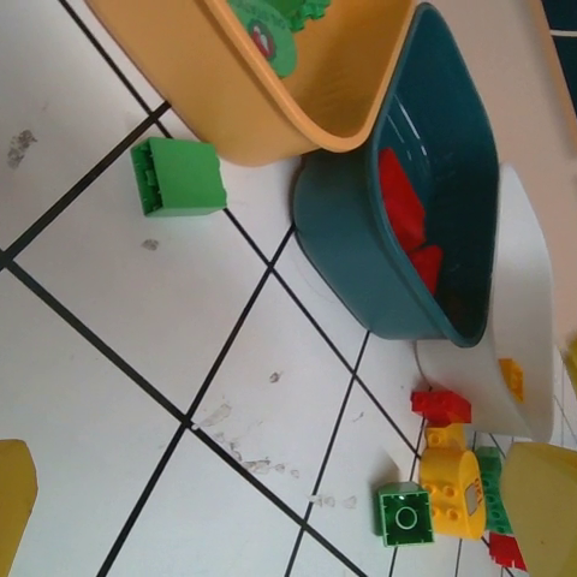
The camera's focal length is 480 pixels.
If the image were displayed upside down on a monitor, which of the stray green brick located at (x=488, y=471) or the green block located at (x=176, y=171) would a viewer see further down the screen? the green block
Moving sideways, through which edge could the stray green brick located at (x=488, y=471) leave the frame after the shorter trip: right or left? right
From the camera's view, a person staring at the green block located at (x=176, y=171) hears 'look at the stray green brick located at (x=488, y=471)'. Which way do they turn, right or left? right
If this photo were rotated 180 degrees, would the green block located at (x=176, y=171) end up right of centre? yes
